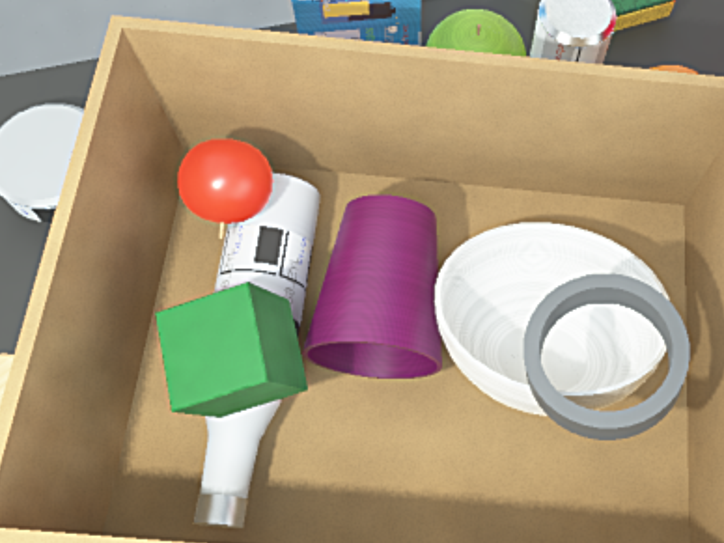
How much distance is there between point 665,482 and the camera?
605mm

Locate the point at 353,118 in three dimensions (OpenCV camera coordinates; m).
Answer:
(-0.005, -0.105, 0.620)

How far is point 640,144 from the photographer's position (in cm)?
59.8

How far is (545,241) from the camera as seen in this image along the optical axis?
25.31 inches

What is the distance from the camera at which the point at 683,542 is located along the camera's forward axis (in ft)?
1.937

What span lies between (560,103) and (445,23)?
5.90 inches

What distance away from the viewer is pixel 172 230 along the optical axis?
693 mm

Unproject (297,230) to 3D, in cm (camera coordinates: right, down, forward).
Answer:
(-4.3, -2.8, 63.2)

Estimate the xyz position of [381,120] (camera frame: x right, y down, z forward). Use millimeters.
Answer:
(14, -103, 617)

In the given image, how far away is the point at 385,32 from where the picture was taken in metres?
0.711

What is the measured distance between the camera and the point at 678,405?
0.622 meters

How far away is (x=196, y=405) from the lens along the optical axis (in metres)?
0.532

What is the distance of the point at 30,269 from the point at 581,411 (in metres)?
0.416

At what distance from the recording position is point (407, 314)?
572 millimetres
